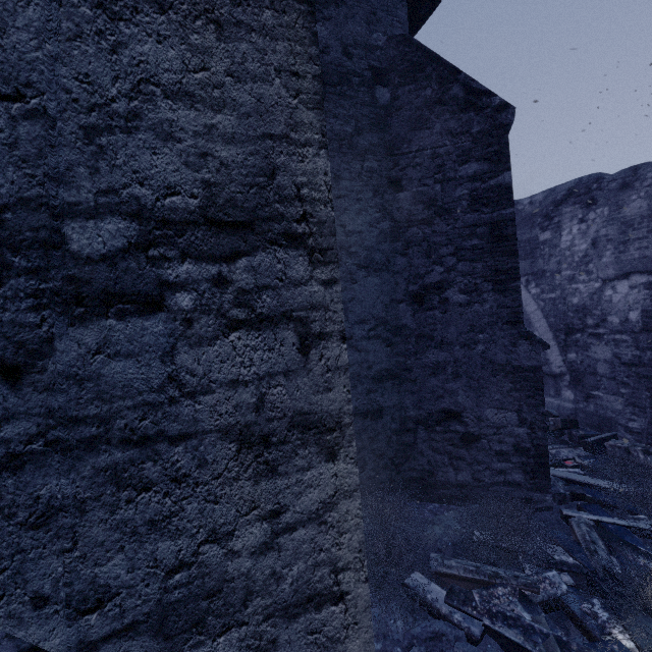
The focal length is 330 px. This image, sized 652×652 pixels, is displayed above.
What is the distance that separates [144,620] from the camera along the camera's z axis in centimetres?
125

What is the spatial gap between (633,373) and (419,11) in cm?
634

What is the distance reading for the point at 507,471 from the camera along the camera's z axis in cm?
420

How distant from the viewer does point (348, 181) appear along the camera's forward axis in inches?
163

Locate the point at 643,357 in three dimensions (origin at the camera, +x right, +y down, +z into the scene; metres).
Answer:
(4.74, 0.46, 4.87)

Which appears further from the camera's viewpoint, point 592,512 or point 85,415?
point 592,512

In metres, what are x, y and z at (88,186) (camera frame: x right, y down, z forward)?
(-0.83, -0.49, 1.14)

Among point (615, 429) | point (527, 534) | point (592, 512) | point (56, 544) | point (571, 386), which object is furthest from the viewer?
point (571, 386)

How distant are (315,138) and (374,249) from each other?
294cm

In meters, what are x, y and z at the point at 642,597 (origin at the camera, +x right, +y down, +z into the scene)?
(2.65, 2.28, 2.73)

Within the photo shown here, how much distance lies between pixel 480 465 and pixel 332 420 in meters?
3.71

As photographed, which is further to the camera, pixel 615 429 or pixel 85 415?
pixel 615 429

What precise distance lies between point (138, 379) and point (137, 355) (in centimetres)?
9

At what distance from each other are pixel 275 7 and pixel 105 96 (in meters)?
0.79

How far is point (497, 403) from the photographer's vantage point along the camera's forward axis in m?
4.17

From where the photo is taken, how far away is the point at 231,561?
1362 mm

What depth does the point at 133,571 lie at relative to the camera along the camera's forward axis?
123 centimetres

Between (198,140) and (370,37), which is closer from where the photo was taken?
(198,140)

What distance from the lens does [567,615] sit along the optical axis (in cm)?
279

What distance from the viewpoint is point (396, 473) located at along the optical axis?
4.53 m

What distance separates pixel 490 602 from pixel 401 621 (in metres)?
0.78

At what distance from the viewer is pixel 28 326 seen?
3.59 feet

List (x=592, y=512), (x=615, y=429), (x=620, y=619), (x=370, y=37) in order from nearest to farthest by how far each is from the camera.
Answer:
(x=620, y=619) → (x=592, y=512) → (x=370, y=37) → (x=615, y=429)
